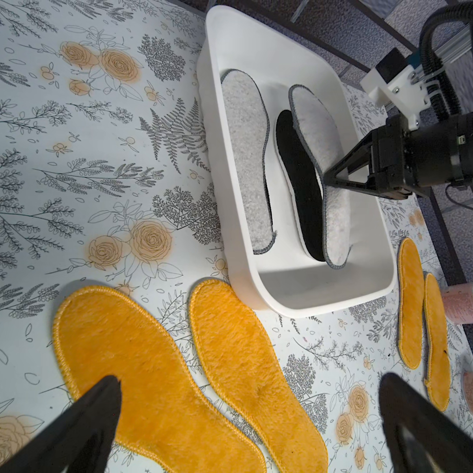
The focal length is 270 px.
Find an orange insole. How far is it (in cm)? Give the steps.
Position in the image: (233, 342)
Edge pixels: (222, 399), (280, 368)
Span in the image = √((280 − 222)² + (399 − 368)²) = 66 px
True span ≈ 7.1 cm
Depth = focal length × true span / span in the image = 270 × 7.1 / 66 = 29.0 cm
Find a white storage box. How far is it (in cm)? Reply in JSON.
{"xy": [280, 281], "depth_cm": 33.4}
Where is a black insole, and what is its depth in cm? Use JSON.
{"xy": [298, 166], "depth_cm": 39.1}
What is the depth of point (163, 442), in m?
0.22
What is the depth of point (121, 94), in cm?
29.1
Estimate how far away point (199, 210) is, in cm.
30.5
